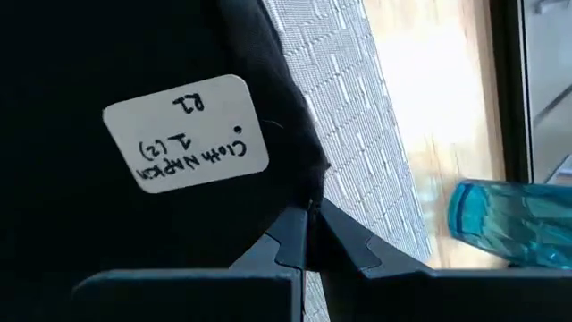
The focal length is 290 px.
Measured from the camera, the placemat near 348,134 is 0.196m away.
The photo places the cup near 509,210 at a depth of 0.258m.
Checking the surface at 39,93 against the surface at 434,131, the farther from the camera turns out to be the surface at 434,131.
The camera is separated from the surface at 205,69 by 0.141m.
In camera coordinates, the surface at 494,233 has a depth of 0.263m.
